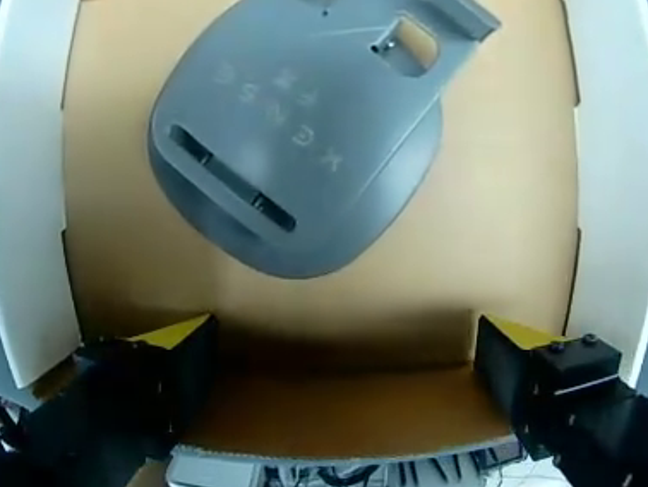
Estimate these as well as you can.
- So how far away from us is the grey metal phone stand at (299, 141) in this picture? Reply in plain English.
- The range from the camera to the grey metal phone stand at (299, 141) is 0.102 m.
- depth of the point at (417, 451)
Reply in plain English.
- From the viewpoint of this photo, the point at (417, 451) is 0.090 m away.
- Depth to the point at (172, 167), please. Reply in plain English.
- From the lens, the point at (172, 167) is about 0.112 m away.
